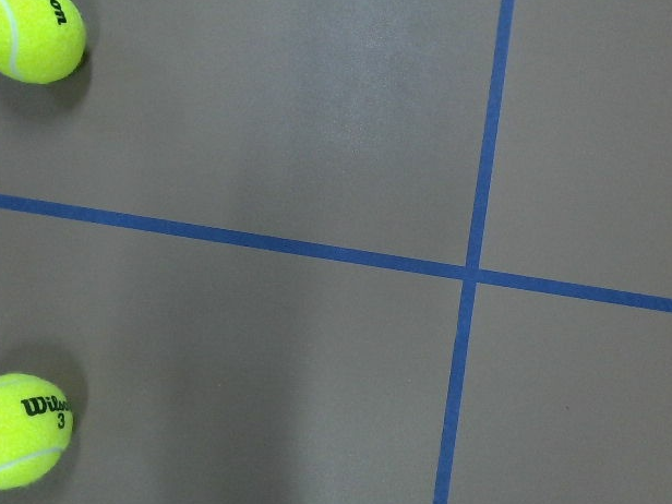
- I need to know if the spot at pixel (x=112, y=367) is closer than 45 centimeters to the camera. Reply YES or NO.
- YES.
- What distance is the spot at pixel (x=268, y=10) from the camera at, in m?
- 0.383 meters.
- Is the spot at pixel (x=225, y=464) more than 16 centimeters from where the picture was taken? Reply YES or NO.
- YES.
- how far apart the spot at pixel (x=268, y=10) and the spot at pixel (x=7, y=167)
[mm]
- 226 millimeters.
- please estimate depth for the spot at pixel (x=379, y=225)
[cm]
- 37.2 centimeters.
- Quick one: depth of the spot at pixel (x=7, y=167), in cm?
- 36.6 centimeters.
